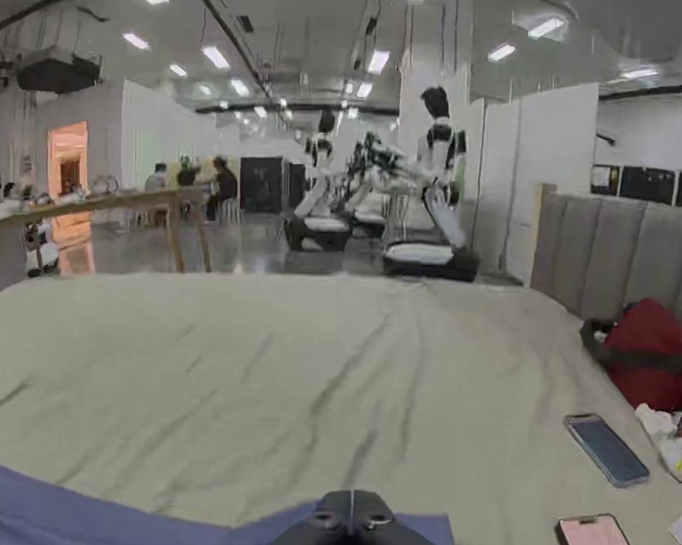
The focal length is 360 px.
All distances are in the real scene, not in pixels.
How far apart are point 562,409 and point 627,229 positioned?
1.676 ft

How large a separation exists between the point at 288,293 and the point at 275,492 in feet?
2.214

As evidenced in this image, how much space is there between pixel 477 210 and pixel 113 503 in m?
4.128

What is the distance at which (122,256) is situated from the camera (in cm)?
412.3

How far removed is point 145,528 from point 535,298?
3.591 feet

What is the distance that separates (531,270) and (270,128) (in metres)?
7.510

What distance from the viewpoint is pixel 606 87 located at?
20.088 ft

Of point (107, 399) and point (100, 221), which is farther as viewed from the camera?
point (100, 221)

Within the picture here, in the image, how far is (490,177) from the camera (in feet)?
11.702

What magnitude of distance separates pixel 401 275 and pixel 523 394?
208.3 cm

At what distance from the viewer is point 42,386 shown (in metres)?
0.441

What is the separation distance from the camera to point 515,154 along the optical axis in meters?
3.063

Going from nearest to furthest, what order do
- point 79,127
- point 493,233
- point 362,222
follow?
point 493,233 < point 362,222 < point 79,127

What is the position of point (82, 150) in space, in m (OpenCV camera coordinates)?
(-5.124, -2.701, 5.884)

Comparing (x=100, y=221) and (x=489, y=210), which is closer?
(x=489, y=210)

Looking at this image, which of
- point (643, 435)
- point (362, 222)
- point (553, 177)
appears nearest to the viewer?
point (643, 435)

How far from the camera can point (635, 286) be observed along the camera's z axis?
0.627 m

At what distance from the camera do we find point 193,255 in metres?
4.104

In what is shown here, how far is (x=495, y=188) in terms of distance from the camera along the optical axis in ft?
11.341

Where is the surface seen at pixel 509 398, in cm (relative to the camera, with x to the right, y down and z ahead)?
(25.7, 18.4, 48.1)

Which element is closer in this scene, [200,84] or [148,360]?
[148,360]

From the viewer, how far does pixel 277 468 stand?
337 millimetres

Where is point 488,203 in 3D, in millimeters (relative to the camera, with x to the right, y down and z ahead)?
(1538, -776, 3610)
